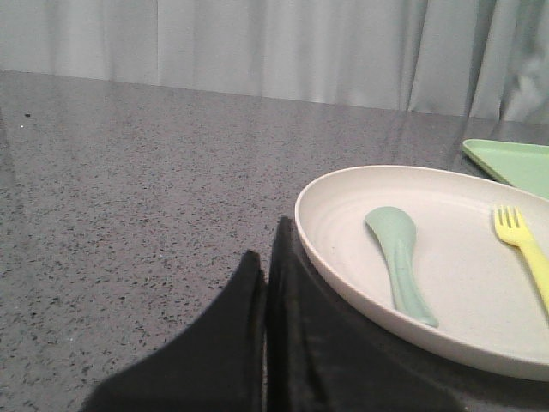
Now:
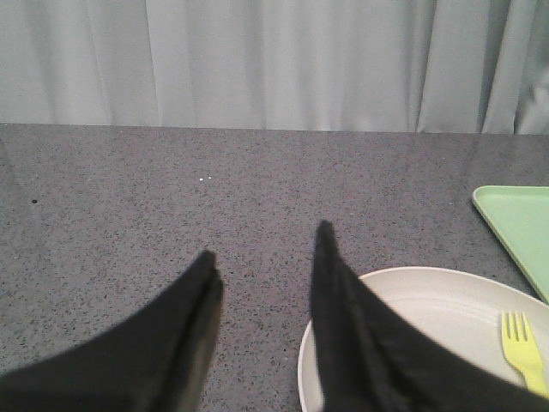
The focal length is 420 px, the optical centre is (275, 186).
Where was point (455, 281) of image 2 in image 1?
[449, 181]
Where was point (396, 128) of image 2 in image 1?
[388, 107]
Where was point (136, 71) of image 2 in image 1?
[141, 28]
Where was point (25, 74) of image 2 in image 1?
[30, 22]
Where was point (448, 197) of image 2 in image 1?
[438, 148]
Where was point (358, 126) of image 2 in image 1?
[352, 102]
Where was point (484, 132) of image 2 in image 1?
[471, 116]
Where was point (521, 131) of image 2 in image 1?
[506, 118]
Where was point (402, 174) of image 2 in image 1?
[394, 133]
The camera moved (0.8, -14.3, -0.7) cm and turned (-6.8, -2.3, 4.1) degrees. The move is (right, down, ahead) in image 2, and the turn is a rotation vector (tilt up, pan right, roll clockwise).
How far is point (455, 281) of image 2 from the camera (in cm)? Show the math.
Same point in image 1: (449, 181)
Lens distortion: small
With the camera's turn undone = (449, 181) rotated by (6.8, 2.3, -4.1) degrees = (468, 117)
Parallax in y = 117 - 281 = -164 px
Pixels from centre = 117 - 186 = -69 px
Depth = (focal length · move down - pixels from centre · move ahead) / parallax = (420 · (-14.3) - (-69) · (-0.7)) / (-164) = (-6006 - 48.3) / (-164) = -6054.3 / (-164) = 36.9 cm
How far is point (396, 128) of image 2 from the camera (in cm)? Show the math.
Same point in image 1: (388, 107)
Lens distortion: small
With the camera's turn undone = (388, 107) rotated by (6.8, 2.3, -4.1) degrees = (402, 44)
Parallax in y = 44 - 128 = -84 px
Pixels from centre = 44 - 186 = -142 px
Depth = (focal length · move down - pixels from centre · move ahead) / parallax = (420 · (-14.3) - (-142) · (-0.7)) / (-84) = (-6006 - 99.4) / (-84) = -6105.4 / (-84) = 72.7 cm
